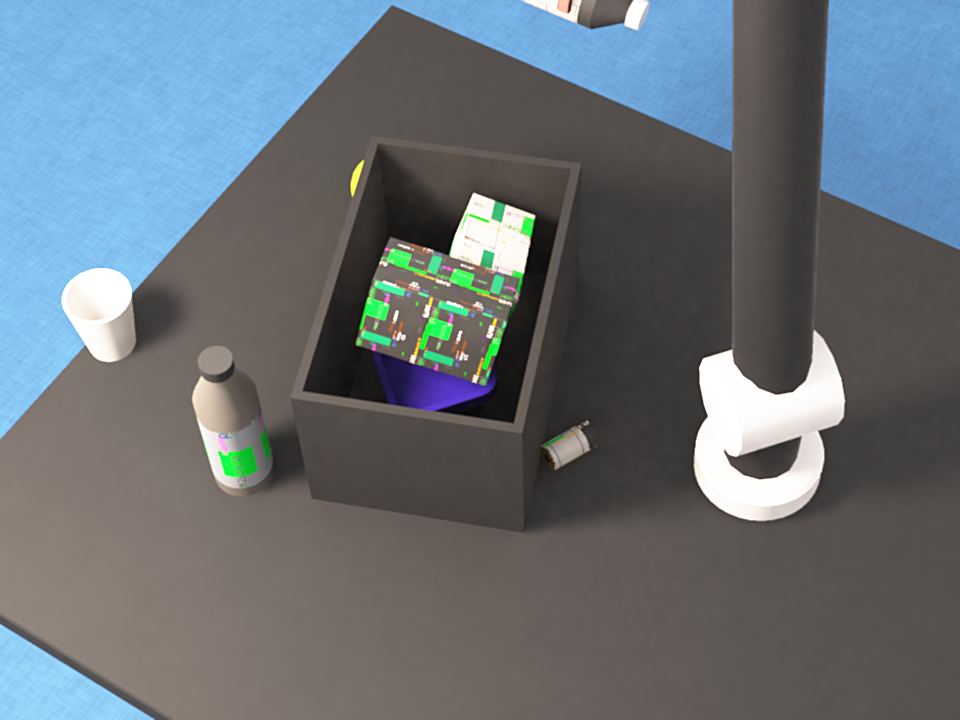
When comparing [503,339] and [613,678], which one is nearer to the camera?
[613,678]

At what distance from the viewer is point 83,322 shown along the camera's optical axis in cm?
168.2

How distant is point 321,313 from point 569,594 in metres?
0.333

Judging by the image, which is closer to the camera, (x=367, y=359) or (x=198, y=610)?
(x=198, y=610)

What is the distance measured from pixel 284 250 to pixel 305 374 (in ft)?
1.060

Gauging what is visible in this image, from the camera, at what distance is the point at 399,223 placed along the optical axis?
1.768 meters

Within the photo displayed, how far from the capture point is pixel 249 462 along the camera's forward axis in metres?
1.615

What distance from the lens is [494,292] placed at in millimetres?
1556

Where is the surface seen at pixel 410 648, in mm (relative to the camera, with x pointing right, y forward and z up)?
(-61, 1565, -253)

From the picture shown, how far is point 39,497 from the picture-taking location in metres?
1.664

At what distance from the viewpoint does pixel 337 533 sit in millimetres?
1633

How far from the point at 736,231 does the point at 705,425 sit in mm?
284

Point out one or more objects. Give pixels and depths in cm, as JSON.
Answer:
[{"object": "cup", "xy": [102, 312], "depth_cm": 175.6}, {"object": "battery", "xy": [570, 445], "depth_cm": 165.0}]

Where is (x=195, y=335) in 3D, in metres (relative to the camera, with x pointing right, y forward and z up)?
(-0.281, 1.764, 0.024)

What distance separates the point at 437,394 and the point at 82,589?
36.5 cm

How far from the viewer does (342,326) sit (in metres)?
1.637

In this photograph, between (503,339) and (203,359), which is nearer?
(203,359)

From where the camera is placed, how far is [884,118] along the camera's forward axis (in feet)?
9.318
